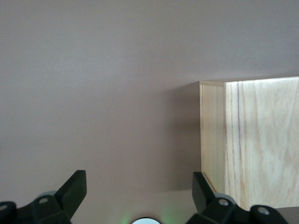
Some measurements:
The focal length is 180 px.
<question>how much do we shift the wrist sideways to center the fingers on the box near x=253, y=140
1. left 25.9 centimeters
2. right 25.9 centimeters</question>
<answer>2</answer>
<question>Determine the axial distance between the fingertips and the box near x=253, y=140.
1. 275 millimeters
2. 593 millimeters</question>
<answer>1</answer>
